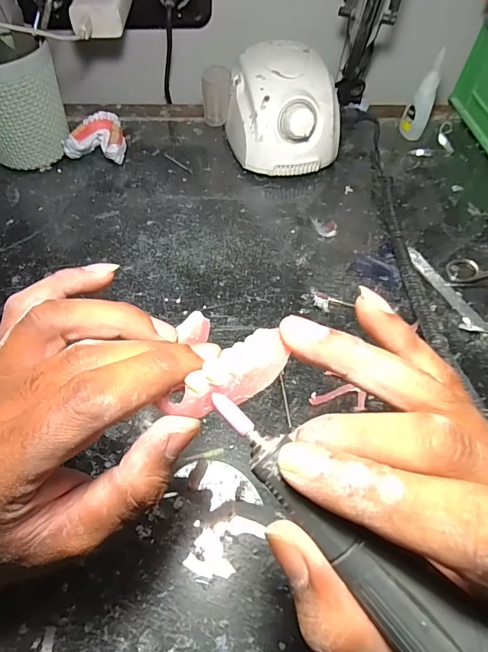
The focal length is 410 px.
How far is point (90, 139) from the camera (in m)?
0.435
